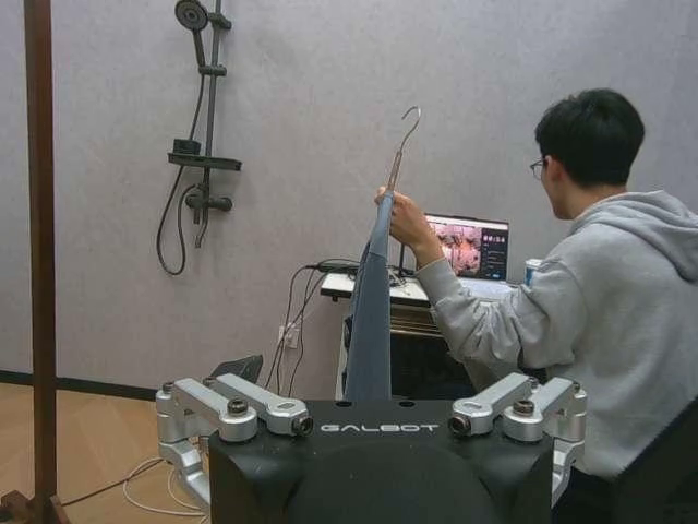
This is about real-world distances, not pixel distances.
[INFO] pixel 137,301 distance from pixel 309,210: 0.9 m
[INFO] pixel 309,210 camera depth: 1.8 m
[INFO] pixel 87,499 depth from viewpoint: 1.4 m
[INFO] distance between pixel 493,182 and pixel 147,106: 1.5 m
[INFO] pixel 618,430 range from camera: 0.8 m
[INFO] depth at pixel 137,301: 1.9 m
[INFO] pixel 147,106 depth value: 1.8 m
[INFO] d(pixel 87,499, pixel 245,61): 1.7 m
